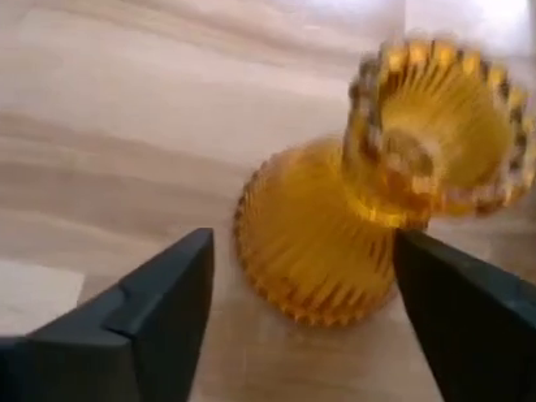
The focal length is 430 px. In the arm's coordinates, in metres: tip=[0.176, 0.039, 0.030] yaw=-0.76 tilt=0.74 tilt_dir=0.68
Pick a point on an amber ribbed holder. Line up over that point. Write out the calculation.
Amber ribbed holder: at (436, 152)
Where the gripper would land: (313, 244)
Gap right in the image ≈ 0.022 m
Gap up in the image ≈ 0.016 m
Image right, in the arm's axes = (cos(yaw), sin(yaw)) = (cos(-0.76), sin(-0.76)) = (0.725, -0.689)
Image up, in the arm's axes = (-sin(yaw), cos(yaw)) = (0.689, 0.725)
Move = gap right × image right + gap up × image up = 0.022 × (0.725, -0.689) + 0.016 × (0.689, 0.725) = (0.027, -0.004) m
Target = tip + move = (0.176, 0.039) + (0.027, -0.004) = (0.203, 0.035) m
Length of the move = √(0.027² + (-0.004)²) = 0.027 m
Lined up before moving (within 0.02 m)? 0.027 ≥ 0.02, so no
